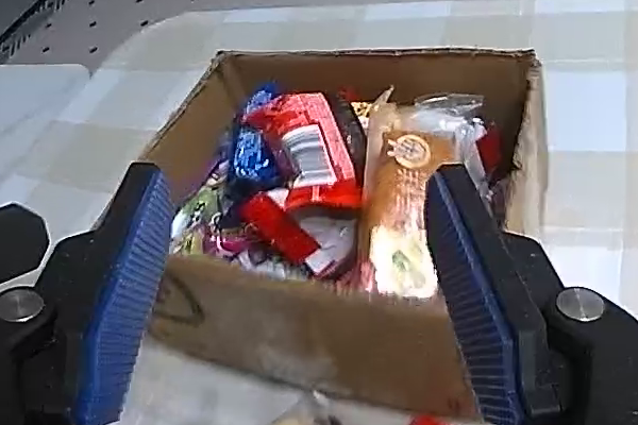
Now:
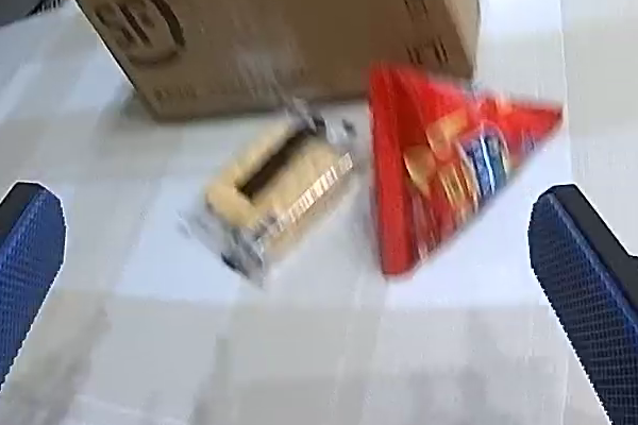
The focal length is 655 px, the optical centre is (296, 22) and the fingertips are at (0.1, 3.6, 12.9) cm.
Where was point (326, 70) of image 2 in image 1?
[355, 379]
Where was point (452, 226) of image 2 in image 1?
out of view
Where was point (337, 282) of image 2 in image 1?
out of view
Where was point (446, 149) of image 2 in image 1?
out of view
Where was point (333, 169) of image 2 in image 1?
out of view
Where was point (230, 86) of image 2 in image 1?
[245, 360]
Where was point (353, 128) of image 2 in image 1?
out of view
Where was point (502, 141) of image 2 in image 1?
out of view
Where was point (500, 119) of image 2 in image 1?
out of view
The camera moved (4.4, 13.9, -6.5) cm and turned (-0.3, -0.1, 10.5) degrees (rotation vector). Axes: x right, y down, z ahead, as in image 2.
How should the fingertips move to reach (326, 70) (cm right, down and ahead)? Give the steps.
Same point in image 1: (355, 379)
Lens distortion: too large to triangulate
Estimated depth: about 34.5 cm
Right of the camera = (x - centre x) * depth / focal length = (326 - 296) * 34.5 / 655 = 1.6 cm
Down from the camera = (y - centre y) * depth / focal length = (70 - 22) * 34.5 / 655 = 2.5 cm
From the fingertips = (right, down, depth) - fingertips = (1.6, 2.5, 34.5) - (0.1, 3.6, 12.9) = (1.5, -1.1, 21.6) cm
Is that point where the fingertips would close? no
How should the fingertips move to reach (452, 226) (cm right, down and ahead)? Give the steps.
Same point in image 1: out of view, so can't triangulate
Estimated depth: about 25.9 cm
Right of the camera: about 6.5 cm
Down from the camera: about 8.6 cm
From the fingertips = (right, down, depth) - fingertips = (6.5, 8.6, 25.9) - (0.1, 3.6, 12.9) = (6.4, 5.0, 13.0) cm
Is that point where the fingertips would close? no
